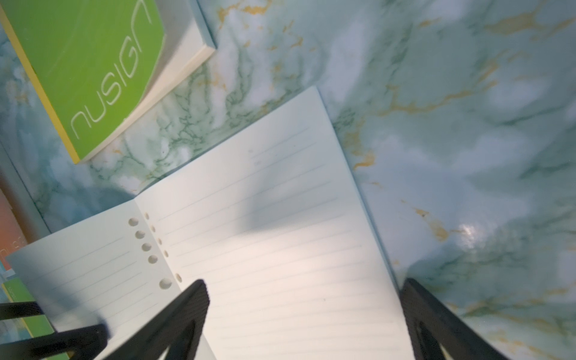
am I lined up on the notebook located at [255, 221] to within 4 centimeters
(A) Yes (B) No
(A)
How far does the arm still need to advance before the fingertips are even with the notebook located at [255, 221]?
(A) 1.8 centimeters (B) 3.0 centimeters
(B)
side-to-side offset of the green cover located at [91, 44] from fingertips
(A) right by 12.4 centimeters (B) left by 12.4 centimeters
(B)
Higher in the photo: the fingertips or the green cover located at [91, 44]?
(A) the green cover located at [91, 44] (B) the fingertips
(A)
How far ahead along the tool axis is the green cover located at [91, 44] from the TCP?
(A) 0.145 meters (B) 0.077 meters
(B)
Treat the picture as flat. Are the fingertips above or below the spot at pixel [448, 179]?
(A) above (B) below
(B)
